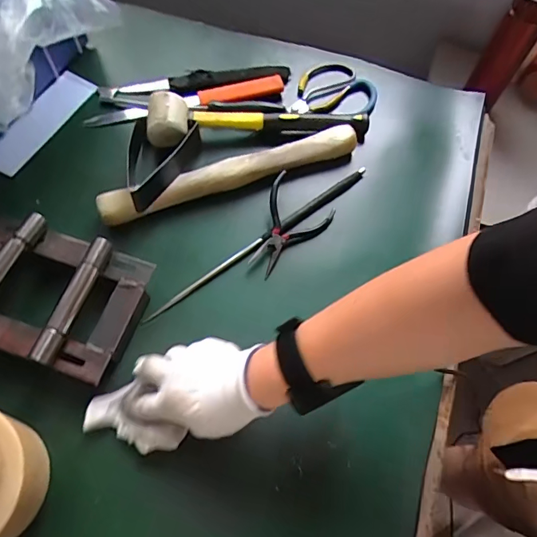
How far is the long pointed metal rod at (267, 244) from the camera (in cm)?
52.3
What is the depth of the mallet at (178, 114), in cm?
56.6
